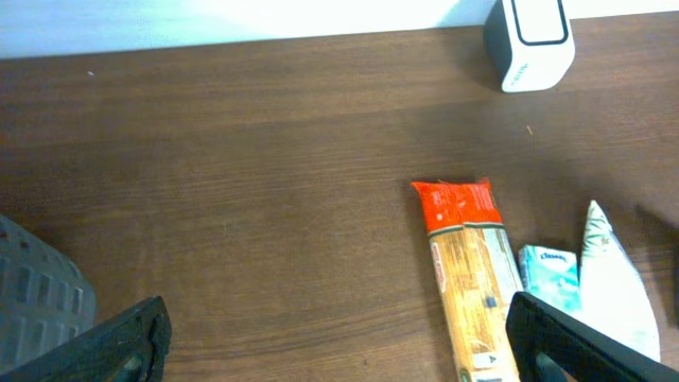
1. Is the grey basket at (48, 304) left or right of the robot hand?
Left.
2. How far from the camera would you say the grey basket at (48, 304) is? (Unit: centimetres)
25.0 cm.
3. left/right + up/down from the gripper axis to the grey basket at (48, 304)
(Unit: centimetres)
21.4 cm left and 11.2 cm down.
